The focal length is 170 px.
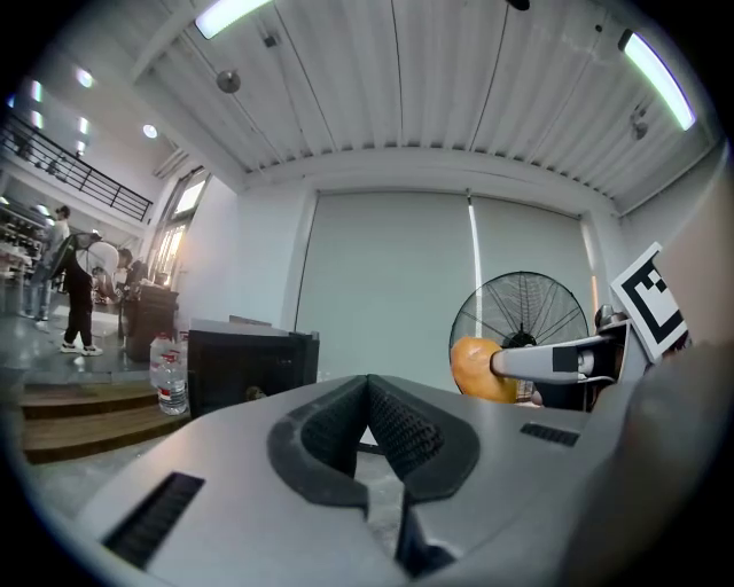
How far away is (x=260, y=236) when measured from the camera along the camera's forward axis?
1879 mm

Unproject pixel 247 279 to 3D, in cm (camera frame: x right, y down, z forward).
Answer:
(-142.0, -16.3, 181.6)

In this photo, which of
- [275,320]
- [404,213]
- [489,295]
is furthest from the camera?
[404,213]

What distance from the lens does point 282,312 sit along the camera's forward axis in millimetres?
1672

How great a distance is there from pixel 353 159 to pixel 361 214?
680 millimetres

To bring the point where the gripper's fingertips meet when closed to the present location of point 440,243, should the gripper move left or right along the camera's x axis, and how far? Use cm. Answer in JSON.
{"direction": "right", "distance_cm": 78.5}

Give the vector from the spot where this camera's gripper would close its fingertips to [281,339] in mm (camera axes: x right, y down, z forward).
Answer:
(-322, 120, 479)

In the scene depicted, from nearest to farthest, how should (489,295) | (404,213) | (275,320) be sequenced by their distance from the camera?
(489,295), (275,320), (404,213)

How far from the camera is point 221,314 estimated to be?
1824mm

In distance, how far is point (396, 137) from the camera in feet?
5.060

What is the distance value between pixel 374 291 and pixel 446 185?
1.550m

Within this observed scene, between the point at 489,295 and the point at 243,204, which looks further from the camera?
the point at 243,204

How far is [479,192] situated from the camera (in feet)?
5.669

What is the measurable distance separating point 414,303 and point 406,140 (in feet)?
6.039

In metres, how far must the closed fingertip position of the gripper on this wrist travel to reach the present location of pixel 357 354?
1.708

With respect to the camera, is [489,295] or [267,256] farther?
[267,256]

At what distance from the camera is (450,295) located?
1647 millimetres

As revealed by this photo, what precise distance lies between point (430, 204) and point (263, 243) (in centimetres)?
202.9

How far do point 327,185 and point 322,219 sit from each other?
487 mm

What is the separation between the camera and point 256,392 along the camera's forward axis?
0.699 metres

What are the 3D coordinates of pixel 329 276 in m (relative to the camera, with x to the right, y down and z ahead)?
(-0.415, -0.178, 1.894)

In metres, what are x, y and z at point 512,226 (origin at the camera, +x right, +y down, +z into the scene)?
(1.701, -0.782, 1.616)

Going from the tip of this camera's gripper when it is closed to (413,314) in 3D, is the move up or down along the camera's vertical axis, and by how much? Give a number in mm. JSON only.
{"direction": "down", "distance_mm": 164}

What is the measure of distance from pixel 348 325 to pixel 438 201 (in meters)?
1.762

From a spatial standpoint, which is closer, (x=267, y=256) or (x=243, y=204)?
(x=267, y=256)

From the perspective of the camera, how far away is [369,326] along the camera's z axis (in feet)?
5.703

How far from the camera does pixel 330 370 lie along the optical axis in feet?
5.678
